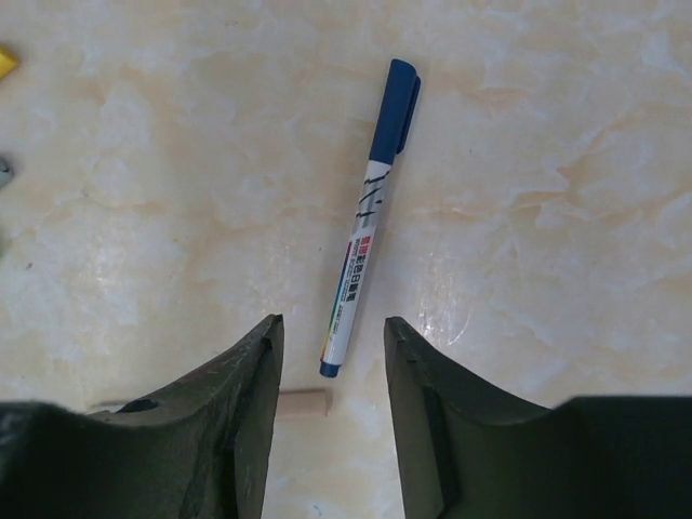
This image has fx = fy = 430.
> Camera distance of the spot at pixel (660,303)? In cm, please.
About 19.4 centimeters from the camera.
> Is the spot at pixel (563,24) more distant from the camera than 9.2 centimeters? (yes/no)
yes
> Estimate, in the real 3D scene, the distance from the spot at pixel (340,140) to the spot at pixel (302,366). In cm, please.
They're about 10.8 centimeters apart.
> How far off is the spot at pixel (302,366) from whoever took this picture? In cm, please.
20.6 centimeters from the camera.
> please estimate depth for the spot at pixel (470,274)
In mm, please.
Roughly 196 millimeters.
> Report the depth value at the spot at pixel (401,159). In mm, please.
About 189 millimeters from the camera.
